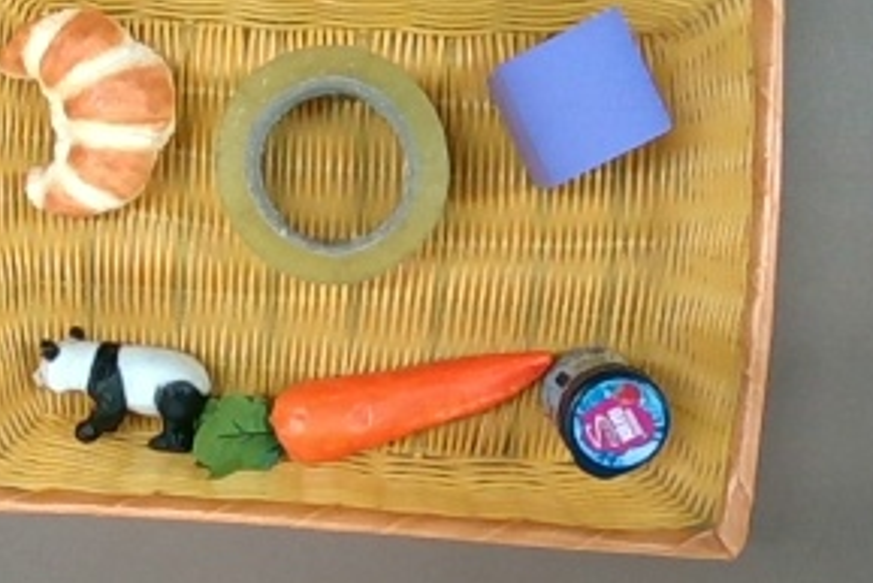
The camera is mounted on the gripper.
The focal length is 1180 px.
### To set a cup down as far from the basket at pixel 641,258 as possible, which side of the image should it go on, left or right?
left

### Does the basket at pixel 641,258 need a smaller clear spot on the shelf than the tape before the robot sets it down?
no

